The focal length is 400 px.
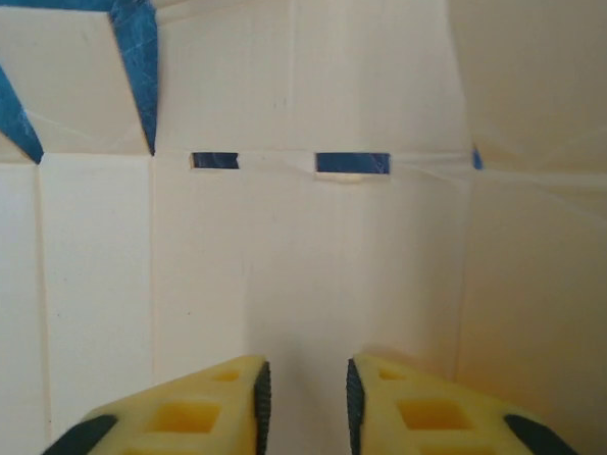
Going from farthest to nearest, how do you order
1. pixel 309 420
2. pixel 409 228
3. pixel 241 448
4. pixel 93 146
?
pixel 93 146
pixel 309 420
pixel 409 228
pixel 241 448

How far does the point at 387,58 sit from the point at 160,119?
71mm

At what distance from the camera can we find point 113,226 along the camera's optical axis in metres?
0.130

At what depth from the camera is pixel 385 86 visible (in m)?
0.087

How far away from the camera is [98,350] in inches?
5.37

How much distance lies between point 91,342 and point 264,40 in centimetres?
11.3

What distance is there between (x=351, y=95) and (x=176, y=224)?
0.210 feet

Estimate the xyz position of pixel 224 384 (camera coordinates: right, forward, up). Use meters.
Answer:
(-0.015, 0.075, -0.029)

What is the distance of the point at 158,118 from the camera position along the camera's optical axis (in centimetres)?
12.1

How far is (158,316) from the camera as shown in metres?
0.126

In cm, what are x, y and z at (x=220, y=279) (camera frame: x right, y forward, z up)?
(-2.3, 11.3, -1.5)

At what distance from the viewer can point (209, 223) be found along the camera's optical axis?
11.4cm

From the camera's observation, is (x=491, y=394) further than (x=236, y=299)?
No

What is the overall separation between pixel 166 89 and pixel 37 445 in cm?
13.7

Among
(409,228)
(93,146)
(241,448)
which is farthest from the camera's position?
(93,146)

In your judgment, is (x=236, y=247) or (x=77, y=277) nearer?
(x=236, y=247)

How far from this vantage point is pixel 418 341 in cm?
8.8

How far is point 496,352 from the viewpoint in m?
0.081

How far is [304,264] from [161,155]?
0.058m

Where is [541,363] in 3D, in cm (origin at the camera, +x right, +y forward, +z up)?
(4.7, 7.7, -2.7)

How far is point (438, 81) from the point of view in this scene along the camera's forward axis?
8.2 cm

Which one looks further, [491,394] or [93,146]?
[93,146]

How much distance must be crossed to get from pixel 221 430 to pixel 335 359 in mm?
43
